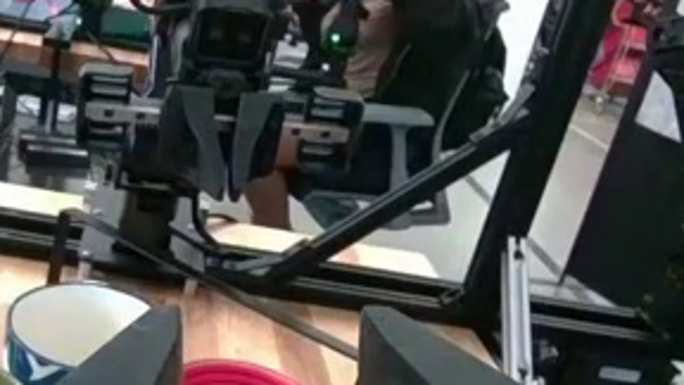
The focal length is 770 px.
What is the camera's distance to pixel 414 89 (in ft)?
6.316

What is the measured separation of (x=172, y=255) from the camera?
0.759m

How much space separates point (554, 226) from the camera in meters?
3.479

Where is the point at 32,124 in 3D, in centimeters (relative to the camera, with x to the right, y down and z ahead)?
(-126.7, -28.0, 300.1)

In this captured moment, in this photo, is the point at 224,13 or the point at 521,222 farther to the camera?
the point at 521,222

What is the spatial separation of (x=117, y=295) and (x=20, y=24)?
1.525 meters

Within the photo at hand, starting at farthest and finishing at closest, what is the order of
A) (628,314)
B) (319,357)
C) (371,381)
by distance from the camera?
1. (628,314)
2. (319,357)
3. (371,381)

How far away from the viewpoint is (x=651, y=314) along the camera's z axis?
923 mm

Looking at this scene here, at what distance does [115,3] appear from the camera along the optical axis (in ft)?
6.149

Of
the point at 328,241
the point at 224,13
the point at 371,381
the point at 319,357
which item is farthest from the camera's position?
the point at 328,241

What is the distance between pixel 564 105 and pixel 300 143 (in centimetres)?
34.5

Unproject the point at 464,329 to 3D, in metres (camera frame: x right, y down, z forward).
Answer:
(0.125, 0.144, 0.841)

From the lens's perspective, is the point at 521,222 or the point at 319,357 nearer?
the point at 319,357

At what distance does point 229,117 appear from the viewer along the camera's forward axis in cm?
49.0

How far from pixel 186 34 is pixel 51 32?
134.9 centimetres

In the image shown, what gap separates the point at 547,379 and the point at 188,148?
1.818 feet

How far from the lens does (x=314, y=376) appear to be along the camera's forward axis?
0.682 metres

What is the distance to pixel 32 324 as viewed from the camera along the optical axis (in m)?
0.370

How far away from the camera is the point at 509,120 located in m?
0.773

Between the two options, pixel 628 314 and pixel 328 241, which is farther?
pixel 628 314

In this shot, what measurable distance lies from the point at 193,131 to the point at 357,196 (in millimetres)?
1238

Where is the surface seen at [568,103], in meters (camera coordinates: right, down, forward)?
(0.208, -0.083, 0.768)

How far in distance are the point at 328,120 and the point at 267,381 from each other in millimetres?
196
